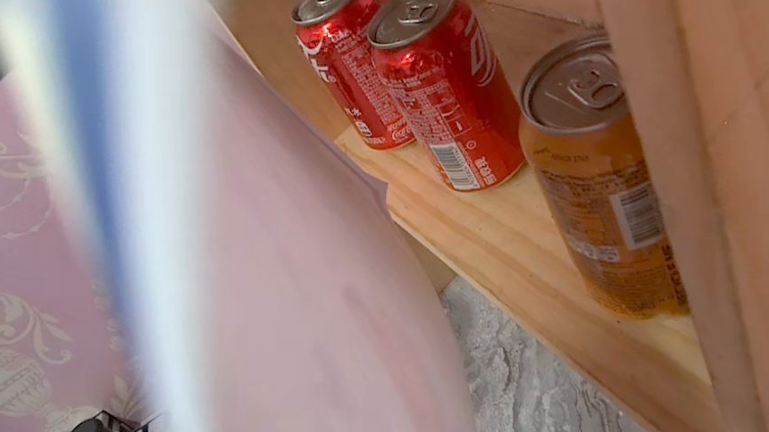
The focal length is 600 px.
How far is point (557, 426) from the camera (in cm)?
48.8
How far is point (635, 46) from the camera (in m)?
0.10
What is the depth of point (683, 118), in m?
0.10
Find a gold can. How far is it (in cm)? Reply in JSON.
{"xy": [581, 136], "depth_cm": 21.5}
